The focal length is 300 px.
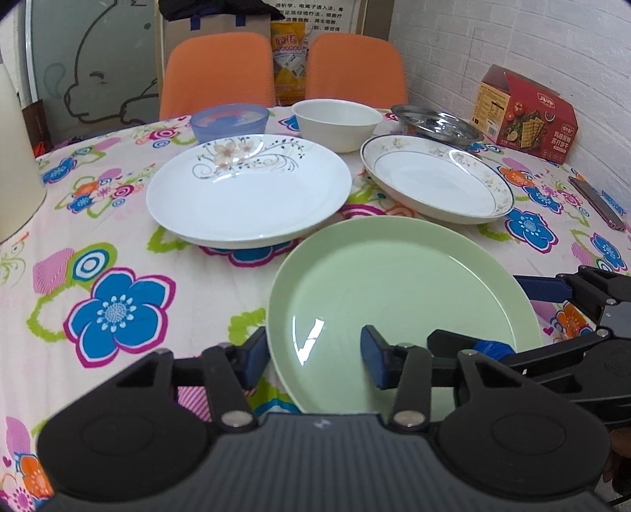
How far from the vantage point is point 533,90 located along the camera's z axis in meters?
0.412

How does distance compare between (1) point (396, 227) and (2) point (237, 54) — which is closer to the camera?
(1) point (396, 227)

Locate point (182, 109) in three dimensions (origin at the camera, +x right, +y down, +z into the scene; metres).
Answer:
(-0.441, -0.469, 0.733)

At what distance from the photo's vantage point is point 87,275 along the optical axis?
0.584ft

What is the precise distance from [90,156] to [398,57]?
0.991 metres

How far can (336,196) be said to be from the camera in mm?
234

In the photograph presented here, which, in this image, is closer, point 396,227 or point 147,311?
point 147,311

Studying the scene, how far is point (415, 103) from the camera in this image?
1076 millimetres

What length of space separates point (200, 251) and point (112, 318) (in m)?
0.085

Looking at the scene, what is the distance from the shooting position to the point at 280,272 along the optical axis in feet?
0.577

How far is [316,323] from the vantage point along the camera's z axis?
0.573 feet

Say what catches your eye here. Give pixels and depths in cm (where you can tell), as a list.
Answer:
- steel bowl (438, 126)
- blue-rimmed plate (434, 181): 32.3 cm
- pale green plate (402, 299): 19.4 cm
- blue bowl (229, 122)
- red cracker box (525, 114): 42.9 cm
- dark slim case (596, 201)

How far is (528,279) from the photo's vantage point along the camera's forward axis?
0.183 metres

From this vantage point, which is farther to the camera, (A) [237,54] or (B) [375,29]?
(B) [375,29]

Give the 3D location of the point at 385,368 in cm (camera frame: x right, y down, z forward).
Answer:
(2.3, 4.2, 10.8)

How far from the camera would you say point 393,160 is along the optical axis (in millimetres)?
329

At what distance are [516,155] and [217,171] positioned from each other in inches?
21.12

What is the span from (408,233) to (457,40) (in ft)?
3.221
